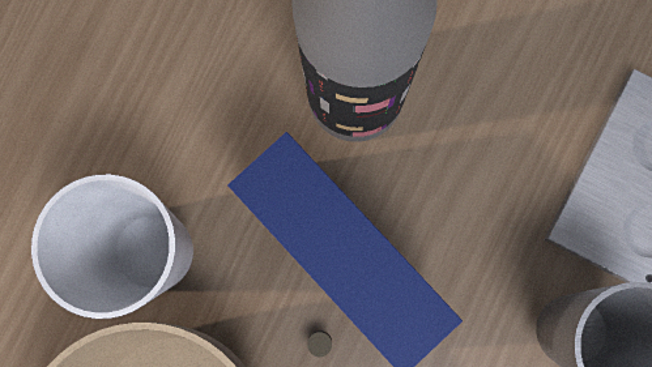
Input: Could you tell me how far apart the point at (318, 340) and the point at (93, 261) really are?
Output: 15.0 centimeters
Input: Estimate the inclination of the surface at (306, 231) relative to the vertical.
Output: 90°
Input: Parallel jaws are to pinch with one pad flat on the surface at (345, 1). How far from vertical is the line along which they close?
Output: 62°
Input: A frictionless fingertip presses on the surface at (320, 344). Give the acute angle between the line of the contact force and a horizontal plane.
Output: 90°
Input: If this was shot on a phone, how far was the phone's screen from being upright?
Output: 81°
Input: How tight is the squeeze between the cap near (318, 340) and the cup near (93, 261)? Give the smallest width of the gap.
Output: 9.2 centimeters
